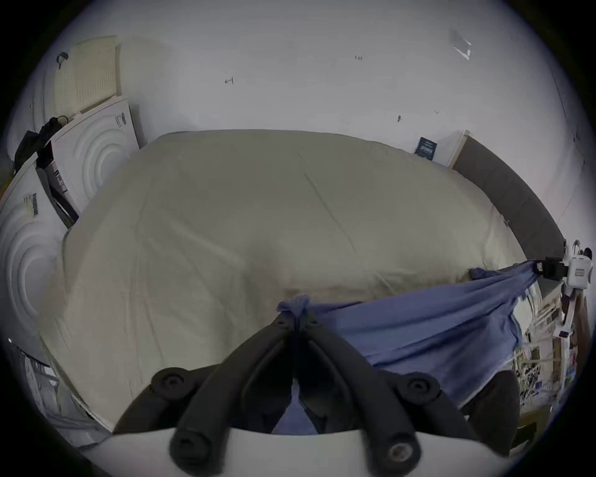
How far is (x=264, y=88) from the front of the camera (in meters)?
0.663

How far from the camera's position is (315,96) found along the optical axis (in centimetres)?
71.0

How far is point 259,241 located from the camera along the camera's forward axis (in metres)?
0.297

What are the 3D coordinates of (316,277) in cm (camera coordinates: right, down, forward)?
(2.7, 5.8, 26.6)

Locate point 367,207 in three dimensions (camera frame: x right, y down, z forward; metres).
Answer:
(0.164, -0.077, 0.396)

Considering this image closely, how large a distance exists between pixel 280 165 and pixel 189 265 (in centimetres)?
36.6

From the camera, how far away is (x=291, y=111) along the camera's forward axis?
76.5 centimetres

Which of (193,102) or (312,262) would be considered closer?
(312,262)

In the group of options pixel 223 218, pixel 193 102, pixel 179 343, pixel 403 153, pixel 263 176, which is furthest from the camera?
pixel 403 153

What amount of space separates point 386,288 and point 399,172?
540 mm

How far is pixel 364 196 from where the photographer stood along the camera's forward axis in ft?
1.400

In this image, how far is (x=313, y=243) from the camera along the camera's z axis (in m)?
0.308

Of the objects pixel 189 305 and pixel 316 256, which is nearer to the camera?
pixel 189 305

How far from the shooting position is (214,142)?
599 millimetres

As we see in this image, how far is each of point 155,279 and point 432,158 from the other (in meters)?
1.564

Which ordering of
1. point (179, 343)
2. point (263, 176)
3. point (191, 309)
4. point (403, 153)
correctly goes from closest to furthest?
point (179, 343) → point (191, 309) → point (263, 176) → point (403, 153)

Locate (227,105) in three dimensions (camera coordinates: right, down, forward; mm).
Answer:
(-374, -707, 702)

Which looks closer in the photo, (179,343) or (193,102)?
(179,343)

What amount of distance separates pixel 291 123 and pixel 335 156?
0.436 metres

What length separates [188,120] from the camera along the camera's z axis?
2.366ft

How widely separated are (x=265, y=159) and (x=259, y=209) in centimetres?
23.9

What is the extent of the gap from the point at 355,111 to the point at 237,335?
1079 millimetres

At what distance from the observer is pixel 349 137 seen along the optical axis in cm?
82.8
